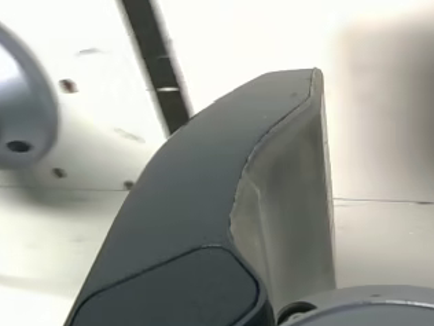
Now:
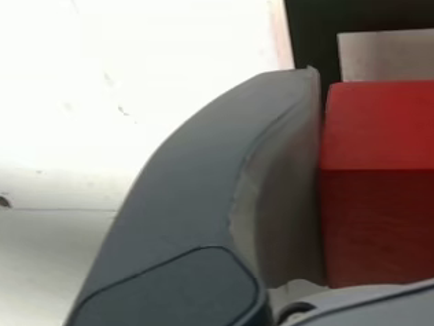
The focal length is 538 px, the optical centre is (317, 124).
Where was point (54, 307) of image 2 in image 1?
hidden
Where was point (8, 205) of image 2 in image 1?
hidden
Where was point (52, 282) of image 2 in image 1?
hidden
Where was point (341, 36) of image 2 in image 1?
out of view
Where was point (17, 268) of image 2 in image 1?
hidden
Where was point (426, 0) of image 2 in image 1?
out of view
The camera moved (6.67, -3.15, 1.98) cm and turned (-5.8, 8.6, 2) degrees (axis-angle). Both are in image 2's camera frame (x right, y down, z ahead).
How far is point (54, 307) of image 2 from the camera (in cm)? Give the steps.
Same point in image 1: hidden, so can't triangulate
Estimated depth ~ 33.0 cm
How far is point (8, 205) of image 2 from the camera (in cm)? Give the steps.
Same point in image 1: hidden, so can't triangulate
Estimated depth ~ 27.5 cm
